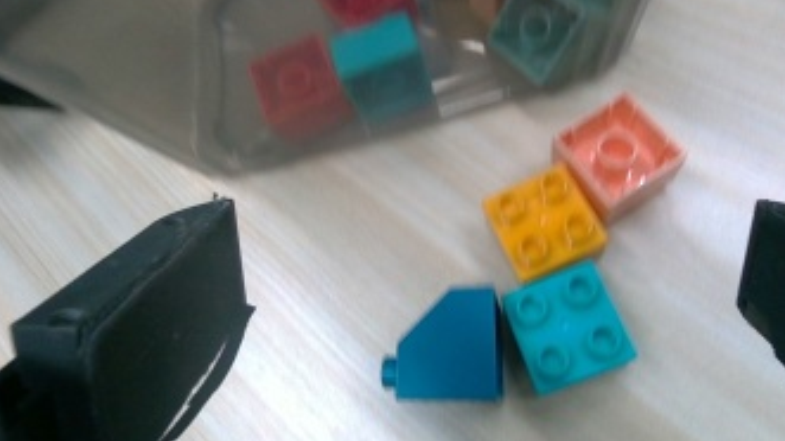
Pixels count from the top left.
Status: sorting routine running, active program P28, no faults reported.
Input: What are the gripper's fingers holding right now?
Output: Nothing
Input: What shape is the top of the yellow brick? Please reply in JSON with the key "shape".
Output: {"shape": "square"}
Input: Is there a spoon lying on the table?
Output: No, there is no spoon on the table.
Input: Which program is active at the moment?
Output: P28
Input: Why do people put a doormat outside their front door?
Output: So that people can wipe dirt off their shoes before coming in.
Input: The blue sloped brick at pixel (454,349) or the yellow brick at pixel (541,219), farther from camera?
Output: yellow brick
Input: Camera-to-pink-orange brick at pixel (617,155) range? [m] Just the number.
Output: 0.177
